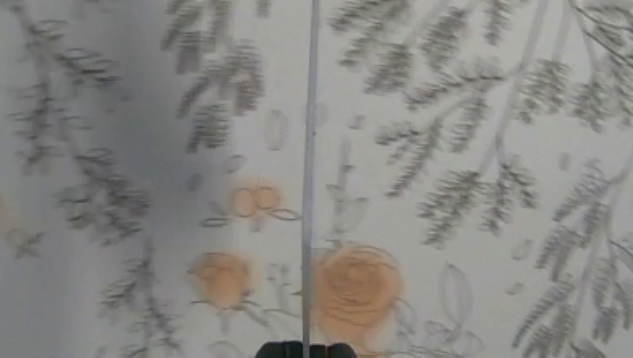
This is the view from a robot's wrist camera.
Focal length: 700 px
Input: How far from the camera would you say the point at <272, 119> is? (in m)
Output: Depth: 0.188 m.
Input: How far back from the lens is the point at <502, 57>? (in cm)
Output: About 18.7 cm.
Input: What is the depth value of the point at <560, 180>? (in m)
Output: About 0.202 m.
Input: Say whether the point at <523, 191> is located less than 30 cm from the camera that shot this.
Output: Yes.
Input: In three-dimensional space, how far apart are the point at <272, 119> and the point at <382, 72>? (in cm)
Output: Roughly 3.2 cm in a straight line.
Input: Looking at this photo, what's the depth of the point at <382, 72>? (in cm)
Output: About 18.6 cm from the camera.
